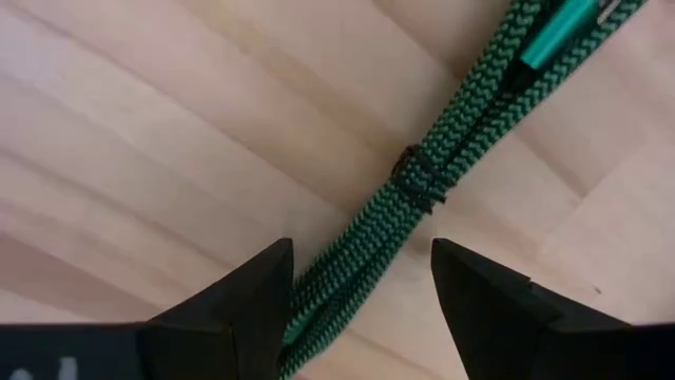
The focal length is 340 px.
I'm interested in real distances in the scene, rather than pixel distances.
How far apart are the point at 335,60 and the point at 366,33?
1.1 cm

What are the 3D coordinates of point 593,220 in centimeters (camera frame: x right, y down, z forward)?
(9.2, 1.0, 12.1)

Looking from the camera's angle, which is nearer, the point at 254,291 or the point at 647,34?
the point at 254,291

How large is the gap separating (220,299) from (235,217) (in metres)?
0.049

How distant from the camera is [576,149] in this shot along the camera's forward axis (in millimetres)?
112

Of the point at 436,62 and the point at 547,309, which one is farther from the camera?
the point at 436,62

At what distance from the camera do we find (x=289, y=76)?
98 millimetres

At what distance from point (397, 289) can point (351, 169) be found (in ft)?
0.160

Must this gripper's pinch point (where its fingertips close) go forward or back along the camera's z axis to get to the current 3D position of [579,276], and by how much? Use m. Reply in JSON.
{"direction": "forward", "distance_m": 0.019}

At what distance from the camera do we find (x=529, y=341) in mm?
63

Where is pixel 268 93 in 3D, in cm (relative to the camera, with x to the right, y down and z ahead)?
(-1.9, -2.9, 9.9)

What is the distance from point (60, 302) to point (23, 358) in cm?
10.5

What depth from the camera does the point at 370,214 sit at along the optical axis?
0.107m

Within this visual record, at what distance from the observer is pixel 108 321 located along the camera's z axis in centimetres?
12.1

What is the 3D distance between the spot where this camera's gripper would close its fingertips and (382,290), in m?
0.024

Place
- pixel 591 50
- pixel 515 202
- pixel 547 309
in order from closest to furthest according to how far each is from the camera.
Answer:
pixel 547 309 < pixel 591 50 < pixel 515 202

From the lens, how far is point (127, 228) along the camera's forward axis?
0.110 meters

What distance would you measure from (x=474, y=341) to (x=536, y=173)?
0.063m

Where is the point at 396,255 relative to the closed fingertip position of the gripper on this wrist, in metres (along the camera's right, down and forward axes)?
(0.010, 0.002, 0.003)

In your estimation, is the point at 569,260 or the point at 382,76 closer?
the point at 382,76

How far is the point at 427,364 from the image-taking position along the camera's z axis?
0.450 feet

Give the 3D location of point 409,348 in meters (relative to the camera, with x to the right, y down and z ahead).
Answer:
(0.030, 0.061, 0.134)

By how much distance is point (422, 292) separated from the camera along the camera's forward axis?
0.412 feet

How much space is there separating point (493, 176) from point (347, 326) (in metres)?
0.075

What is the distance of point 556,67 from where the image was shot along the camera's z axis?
0.092 m

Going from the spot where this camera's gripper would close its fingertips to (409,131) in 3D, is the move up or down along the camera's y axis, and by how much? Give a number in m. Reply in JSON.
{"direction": "up", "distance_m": 0.038}

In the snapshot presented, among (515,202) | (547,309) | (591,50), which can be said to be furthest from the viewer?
(515,202)
